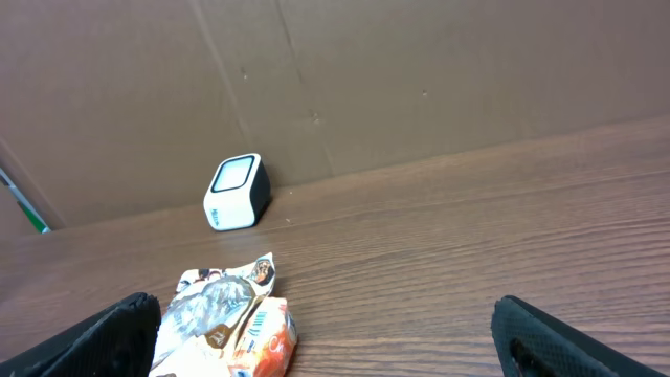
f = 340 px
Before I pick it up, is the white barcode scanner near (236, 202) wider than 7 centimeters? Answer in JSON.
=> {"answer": true}
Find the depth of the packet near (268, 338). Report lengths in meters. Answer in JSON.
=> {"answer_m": 0.283}
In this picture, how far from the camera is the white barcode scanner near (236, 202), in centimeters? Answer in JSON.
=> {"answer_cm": 55.5}
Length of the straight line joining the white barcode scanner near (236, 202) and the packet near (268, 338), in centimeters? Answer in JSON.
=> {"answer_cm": 30.8}
